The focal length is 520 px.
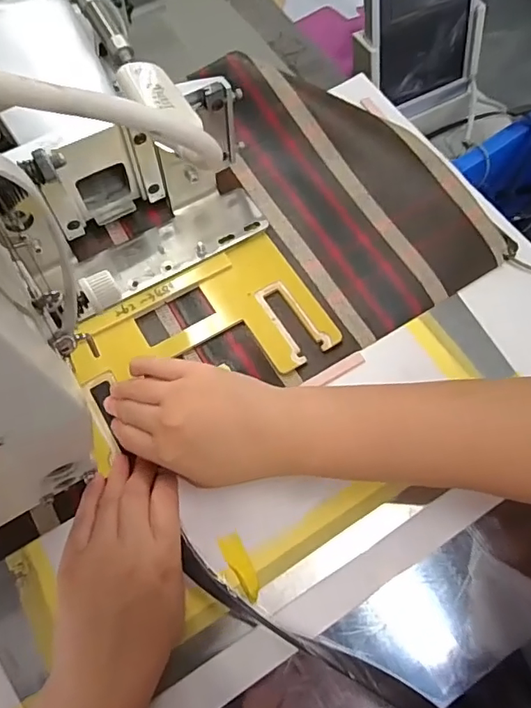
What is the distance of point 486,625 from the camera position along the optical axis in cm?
41.2

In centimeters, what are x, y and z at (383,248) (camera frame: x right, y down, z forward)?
(10.1, -9.1, 44.4)

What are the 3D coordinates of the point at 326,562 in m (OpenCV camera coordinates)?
(0.041, 0.141, 0.350)

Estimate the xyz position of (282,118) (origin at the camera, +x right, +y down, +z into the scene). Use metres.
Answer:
(0.016, -0.217, 0.478)

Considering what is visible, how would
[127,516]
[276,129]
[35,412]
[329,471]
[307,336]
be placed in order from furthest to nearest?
[276,129]
[307,336]
[329,471]
[127,516]
[35,412]

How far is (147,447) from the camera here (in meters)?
0.33

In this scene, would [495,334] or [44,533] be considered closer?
[44,533]

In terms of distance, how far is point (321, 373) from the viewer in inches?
15.98

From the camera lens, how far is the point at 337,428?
1.113ft

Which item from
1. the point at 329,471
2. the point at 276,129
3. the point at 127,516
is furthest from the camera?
the point at 276,129

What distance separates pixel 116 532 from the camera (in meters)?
0.30

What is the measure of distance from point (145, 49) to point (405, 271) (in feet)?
1.19

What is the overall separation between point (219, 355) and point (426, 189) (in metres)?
0.23

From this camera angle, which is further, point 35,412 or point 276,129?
point 276,129

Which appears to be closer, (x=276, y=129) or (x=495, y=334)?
(x=495, y=334)

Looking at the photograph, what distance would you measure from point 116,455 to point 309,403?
144mm

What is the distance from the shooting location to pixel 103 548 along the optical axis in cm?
29.3

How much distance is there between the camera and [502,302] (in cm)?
42.5

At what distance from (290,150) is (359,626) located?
1.289ft

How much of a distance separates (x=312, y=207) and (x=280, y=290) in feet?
0.28

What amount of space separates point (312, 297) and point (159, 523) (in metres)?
0.22

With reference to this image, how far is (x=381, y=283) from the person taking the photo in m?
0.43

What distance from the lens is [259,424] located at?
13.06 inches
